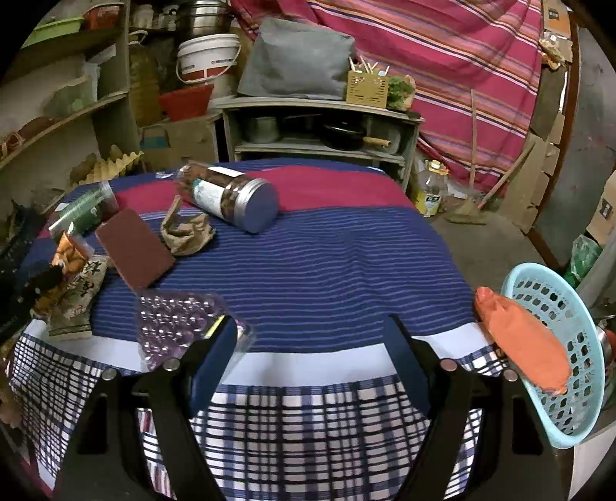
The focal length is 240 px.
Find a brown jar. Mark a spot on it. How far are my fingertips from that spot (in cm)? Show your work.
Where the fingertips would meet: pixel (310, 318), depth: about 12.9 cm
Brown jar: pixel (246, 202), depth: about 21.8 cm
Forward = object depth - fingertip depth = 21.8 - 12.9 = 8.9 cm
Right of the fingertips: about -6.0 cm
Down from the fingertips: about -8.4 cm
Total distance = sqrt(forward^2 + right^2 + down^2) = sqrt(8.9^2 + (-6.0)^2 + (-8.4)^2) = 13.6 cm
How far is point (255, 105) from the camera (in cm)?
73.2
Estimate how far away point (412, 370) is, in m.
0.08
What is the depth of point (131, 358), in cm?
13.8
